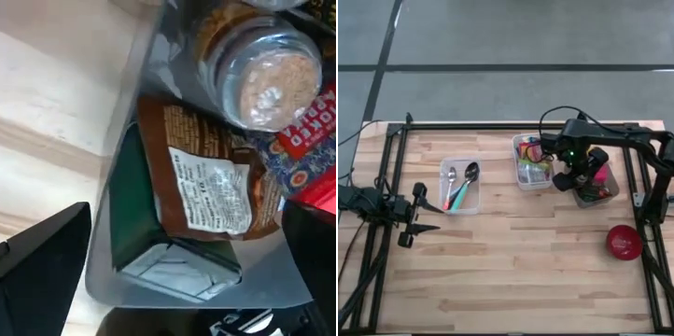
Q: Along the approach vector, what's the offset from the TCP to the red patterned packet at (335,116)? Measure in cm. Number only.
A: 1.8
Q: Which way must you shift to be aligned with the red patterned packet at (335,116): left or right?
A: right
Q: How much farther forward along the approach axis is the brown pouch at (209,173) than the fingertips? Measure in cm. Number only.
A: 4.5
Q: To aim straight at the green carton at (167,234), how far up or down in the gripper's frame should the gripper travel? Measure in cm.
A: 1.1 down
Q: Let me know the depth of the green carton at (167,234). Measure in cm. Number only.
A: 11.9
